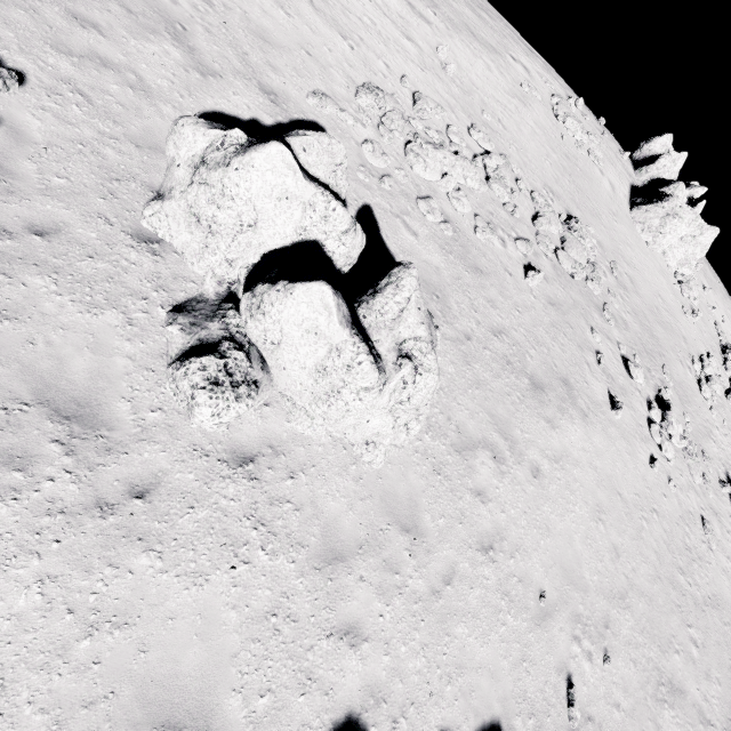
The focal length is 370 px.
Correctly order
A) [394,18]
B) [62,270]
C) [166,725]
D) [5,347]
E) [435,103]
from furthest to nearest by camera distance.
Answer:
[394,18], [435,103], [62,270], [5,347], [166,725]

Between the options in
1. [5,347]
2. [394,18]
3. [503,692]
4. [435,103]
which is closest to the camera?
[5,347]

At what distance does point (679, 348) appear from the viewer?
20.8 meters

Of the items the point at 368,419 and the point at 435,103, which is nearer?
the point at 368,419

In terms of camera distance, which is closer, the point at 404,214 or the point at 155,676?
the point at 155,676

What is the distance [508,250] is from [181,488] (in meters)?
13.1

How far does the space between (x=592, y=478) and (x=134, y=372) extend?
12814mm

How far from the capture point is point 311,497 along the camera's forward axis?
6.24 meters

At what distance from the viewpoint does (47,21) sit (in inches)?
272

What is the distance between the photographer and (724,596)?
1441cm

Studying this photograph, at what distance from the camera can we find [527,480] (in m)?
9.77

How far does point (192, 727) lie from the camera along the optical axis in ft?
14.5

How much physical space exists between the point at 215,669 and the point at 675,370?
23.9 m

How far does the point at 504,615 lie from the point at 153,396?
8165 mm

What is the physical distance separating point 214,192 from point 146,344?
8.72 ft

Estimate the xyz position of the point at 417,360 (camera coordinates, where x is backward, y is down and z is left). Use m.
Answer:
(-6.24, -0.09, -0.89)

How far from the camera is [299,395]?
247 inches

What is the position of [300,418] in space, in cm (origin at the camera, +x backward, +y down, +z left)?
(-641, 93, 113)

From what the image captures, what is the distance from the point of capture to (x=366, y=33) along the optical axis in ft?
45.4

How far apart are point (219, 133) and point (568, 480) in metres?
12.1

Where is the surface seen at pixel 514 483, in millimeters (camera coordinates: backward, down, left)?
(-9438, 3052, -3849)

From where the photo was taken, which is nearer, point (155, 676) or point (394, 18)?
point (155, 676)

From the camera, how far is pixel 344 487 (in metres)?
6.67
